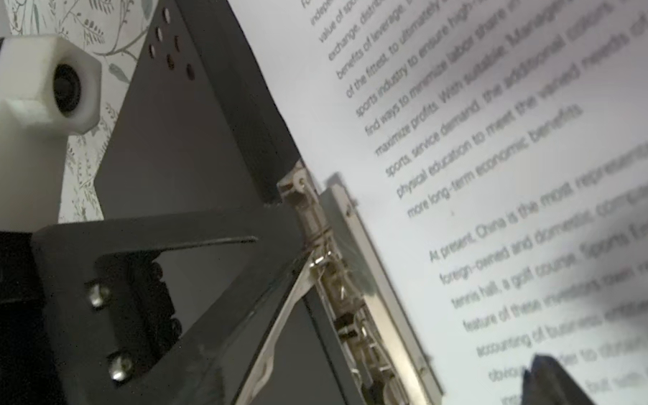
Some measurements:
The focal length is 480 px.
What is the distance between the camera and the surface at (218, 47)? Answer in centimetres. 19.7
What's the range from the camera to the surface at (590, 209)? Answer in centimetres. 9.8
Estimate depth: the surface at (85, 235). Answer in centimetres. 15.9
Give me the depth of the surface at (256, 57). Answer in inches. 7.0
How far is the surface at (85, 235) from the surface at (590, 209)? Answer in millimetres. 141
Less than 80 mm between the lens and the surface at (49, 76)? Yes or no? no
